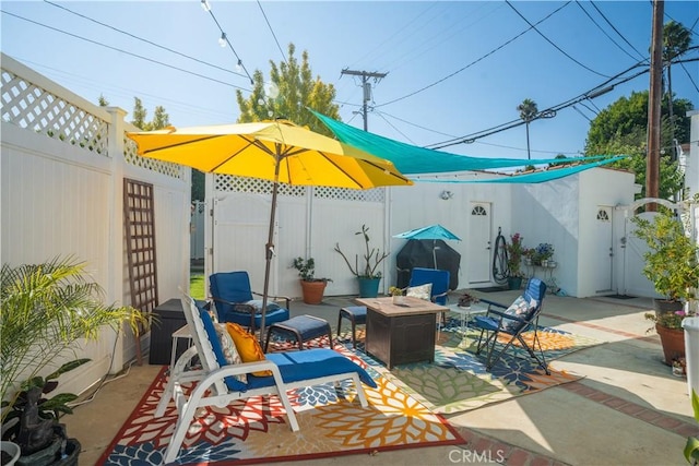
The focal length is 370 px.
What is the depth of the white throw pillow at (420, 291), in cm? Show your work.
Edges: (406, 291), (431, 291)
Actual size ≈ 36.4 cm
Apparent size = 431 - 406 = 25 px
Distance from the camera = focal length * actual size / apparent size = 370 * 36.4 / 25 = 538.7 cm
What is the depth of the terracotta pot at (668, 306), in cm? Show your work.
Edges: (654, 306), (683, 306)
Actual size ≈ 37.9 cm
Apparent size = 683 - 654 = 29 px
Distance from the camera = focal length * actual size / apparent size = 370 * 37.9 / 29 = 483.6 cm
